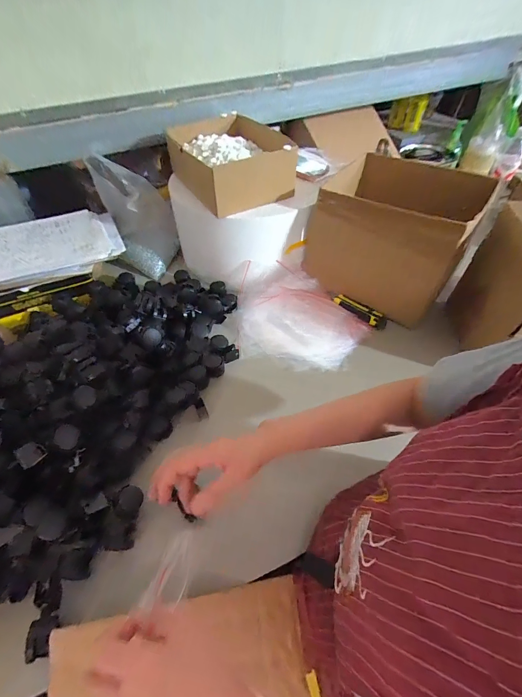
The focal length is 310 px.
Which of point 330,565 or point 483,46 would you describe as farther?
point 483,46

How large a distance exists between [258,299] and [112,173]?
1.580 ft

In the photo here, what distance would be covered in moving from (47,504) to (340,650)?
0.419 meters

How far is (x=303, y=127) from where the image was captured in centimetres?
112.0

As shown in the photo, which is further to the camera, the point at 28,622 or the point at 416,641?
the point at 28,622

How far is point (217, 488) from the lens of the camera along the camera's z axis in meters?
0.358

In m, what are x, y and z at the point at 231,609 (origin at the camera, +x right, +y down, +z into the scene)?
(-0.041, 0.352, 0.388)

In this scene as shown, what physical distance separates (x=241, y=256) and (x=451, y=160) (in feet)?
3.168

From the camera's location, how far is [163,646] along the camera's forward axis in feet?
0.856

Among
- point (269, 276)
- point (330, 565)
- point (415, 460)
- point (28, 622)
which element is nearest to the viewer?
point (415, 460)

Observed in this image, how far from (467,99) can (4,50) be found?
1.686 meters

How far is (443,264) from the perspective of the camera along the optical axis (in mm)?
661

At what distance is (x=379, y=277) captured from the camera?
2.342 ft

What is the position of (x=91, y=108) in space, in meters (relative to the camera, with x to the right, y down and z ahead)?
(-0.405, -0.562, 0.765)

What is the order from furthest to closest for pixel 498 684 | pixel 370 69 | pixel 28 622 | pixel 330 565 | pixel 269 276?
pixel 370 69, pixel 269 276, pixel 28 622, pixel 330 565, pixel 498 684

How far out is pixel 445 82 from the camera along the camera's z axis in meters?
1.205

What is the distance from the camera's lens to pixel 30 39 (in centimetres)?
91.3

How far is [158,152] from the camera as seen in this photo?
108.6 centimetres

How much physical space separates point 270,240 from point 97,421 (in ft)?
1.806

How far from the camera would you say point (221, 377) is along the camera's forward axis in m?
0.647

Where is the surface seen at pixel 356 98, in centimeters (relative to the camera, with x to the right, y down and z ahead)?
(28.9, -76.4, 104.8)

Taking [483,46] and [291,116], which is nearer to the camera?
[291,116]

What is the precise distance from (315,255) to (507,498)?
57.7 cm
